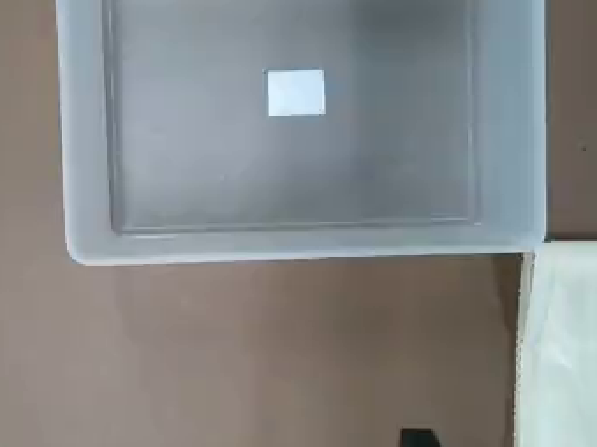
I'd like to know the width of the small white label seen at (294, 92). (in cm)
4.7 cm
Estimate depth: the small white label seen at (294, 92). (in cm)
55.5 cm
